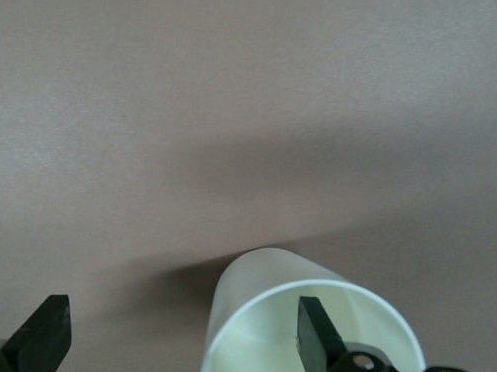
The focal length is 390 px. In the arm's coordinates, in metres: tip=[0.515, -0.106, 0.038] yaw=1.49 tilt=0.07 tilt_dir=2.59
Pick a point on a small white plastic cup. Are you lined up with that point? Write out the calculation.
Small white plastic cup: pixel (258, 347)
Where the gripper would land: (186, 284)
Gap right in the image ≈ 0.038 m
Gap up in the image ≈ -0.036 m
Image right, in the arm's axes = (cos(yaw), sin(yaw)) = (cos(1.49), sin(1.49)) = (0.081, 0.997)
Image up, in the arm's axes = (-sin(yaw), cos(yaw)) = (-0.997, 0.081)
Move = gap right × image right + gap up × image up = 0.038 × (0.081, 0.997) + (-0.036) × (-0.997, 0.081) = (0.039, 0.035) m
Target = tip + move = (0.515, -0.106) + (0.039, 0.035) = (0.554, -0.071) m
Distance to move = √(0.039² + 0.035²) = 0.052 m
Lined up (within 0.02 m)? 0.052 ≥ 0.02, so no
